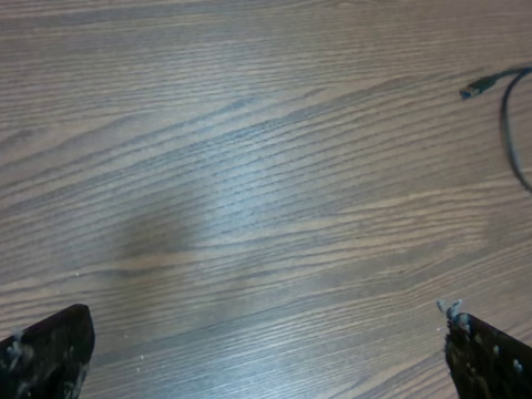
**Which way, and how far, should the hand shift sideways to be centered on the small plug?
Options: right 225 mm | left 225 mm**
right 225 mm

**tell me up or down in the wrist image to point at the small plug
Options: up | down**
up

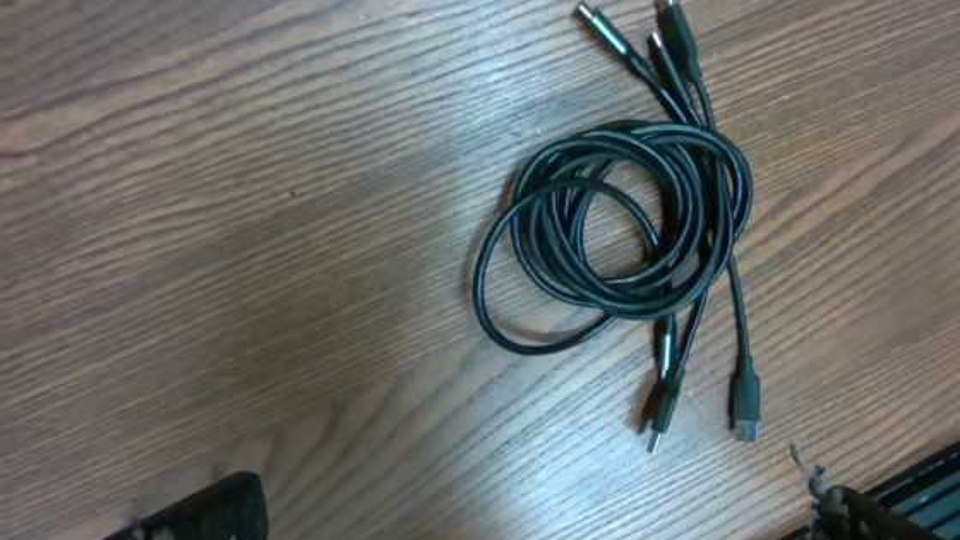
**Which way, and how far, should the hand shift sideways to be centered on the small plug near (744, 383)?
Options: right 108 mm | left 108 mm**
right 108 mm

